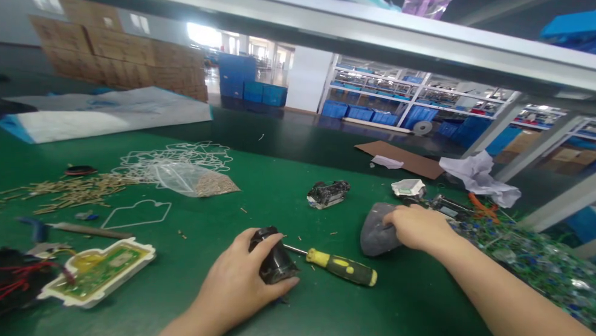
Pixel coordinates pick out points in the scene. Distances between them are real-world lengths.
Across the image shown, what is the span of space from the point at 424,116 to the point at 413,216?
474.9cm

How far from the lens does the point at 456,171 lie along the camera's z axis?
632 millimetres

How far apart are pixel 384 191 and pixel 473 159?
0.36 meters

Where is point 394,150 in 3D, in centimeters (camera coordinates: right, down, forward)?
(46.6, -11.0, 86.6)

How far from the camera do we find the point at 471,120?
139.45 inches

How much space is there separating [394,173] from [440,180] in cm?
20.6

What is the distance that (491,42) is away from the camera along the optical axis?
21.9cm

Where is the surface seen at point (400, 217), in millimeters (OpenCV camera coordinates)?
(156, 99, 280)

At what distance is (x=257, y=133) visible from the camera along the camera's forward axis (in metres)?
3.83

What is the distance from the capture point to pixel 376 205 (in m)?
0.41

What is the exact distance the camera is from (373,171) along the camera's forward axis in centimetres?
69.8

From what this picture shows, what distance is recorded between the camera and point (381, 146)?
35.08 inches

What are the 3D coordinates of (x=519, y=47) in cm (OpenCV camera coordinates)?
(30.9, -22.3, 21.5)

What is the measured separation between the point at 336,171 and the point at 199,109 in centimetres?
67.0

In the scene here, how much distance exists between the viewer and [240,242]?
0.928 feet

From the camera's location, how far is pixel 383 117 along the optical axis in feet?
13.15
